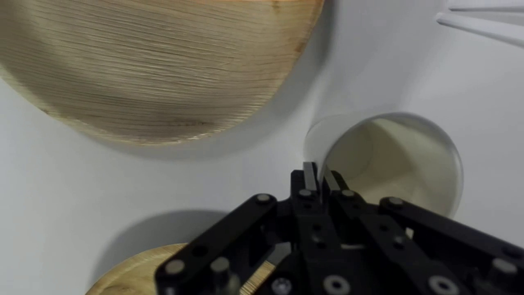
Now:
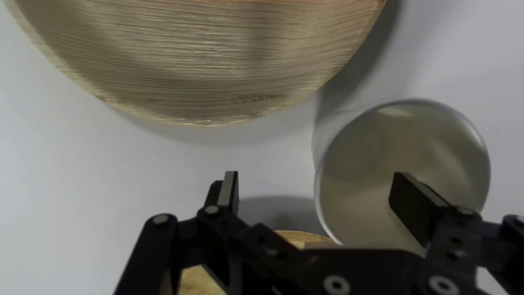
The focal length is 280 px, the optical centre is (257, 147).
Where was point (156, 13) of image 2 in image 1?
[105, 35]
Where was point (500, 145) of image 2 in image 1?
hidden
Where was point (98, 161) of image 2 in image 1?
[46, 164]
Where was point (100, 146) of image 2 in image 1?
[48, 151]
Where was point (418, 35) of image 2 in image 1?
[344, 78]
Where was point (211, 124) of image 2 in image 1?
[146, 143]
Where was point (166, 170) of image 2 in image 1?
[109, 178]
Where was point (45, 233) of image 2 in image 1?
out of view
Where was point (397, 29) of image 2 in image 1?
[325, 71]
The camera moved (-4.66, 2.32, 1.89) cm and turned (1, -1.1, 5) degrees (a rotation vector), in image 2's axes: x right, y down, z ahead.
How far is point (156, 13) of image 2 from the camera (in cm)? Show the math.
Same point in image 1: (105, 35)
Lens distortion: small
With the camera's turn undone = (105, 35) rotated by (-1, 1.1, -5) degrees = (104, 55)
Disparity in x = 104 − 156 = -52 px
Pixels from centre = 104 − 257 = -153 px
Depth = (focal length × move right − pixels from centre × move ahead) ÷ disparity = (280 × (-4.66) − (-153) × 1.89) ÷ (-52) = (-1304.8 − (-289.17)) ÷ (-52) = -1015.63 ÷ (-52) = 19.5 cm
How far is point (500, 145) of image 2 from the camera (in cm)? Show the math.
Same point in image 1: hidden, so can't triangulate
Depth by eye ≈ 21.1 cm
